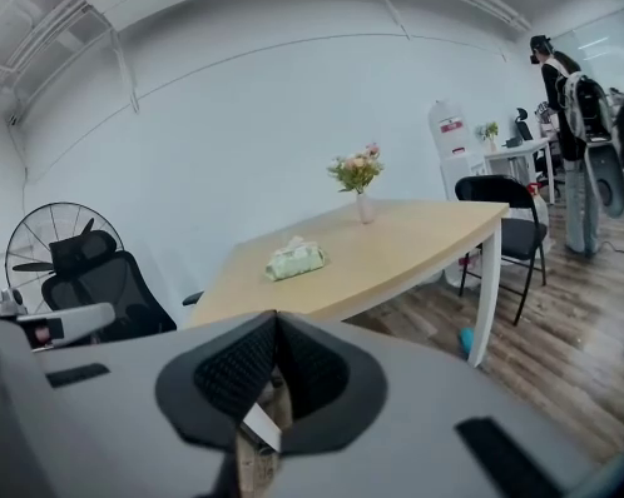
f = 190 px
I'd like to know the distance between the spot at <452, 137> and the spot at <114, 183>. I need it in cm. 277.0
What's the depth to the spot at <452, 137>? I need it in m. 1.261
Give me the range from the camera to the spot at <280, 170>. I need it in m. 1.205
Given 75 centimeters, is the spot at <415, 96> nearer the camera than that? nope
